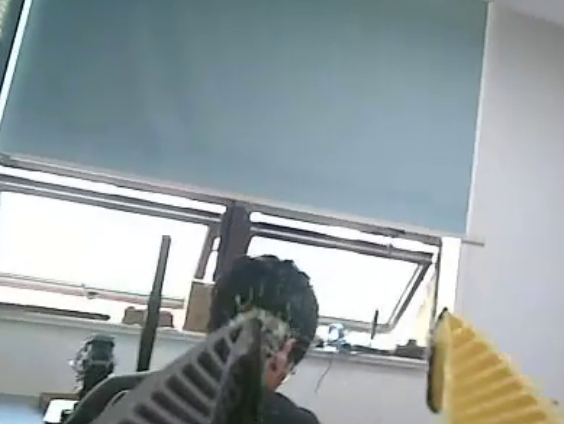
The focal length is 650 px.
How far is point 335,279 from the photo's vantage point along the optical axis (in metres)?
2.433

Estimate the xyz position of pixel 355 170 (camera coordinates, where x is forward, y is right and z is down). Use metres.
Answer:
(2.434, 0.278, -0.155)

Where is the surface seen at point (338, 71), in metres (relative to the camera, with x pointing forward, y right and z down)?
(2.445, 0.214, -0.530)

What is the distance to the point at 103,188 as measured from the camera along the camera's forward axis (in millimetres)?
2245

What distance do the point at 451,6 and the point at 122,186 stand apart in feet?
4.834

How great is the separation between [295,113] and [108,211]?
0.746 meters

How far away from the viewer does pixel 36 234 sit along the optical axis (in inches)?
87.91

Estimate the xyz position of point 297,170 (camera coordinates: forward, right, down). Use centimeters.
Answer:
(237.8, 5.9, -15.1)

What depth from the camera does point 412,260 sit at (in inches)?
98.76

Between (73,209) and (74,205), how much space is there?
0.015 meters

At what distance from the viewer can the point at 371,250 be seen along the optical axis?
2.469 m

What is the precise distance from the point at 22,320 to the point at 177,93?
0.914m

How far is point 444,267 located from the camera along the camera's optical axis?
2.511 m

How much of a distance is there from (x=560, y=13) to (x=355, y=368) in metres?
1.672

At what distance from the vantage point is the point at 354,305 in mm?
2447

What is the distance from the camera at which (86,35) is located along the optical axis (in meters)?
2.232

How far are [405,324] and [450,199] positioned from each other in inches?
20.24

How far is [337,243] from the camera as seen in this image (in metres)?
2.440
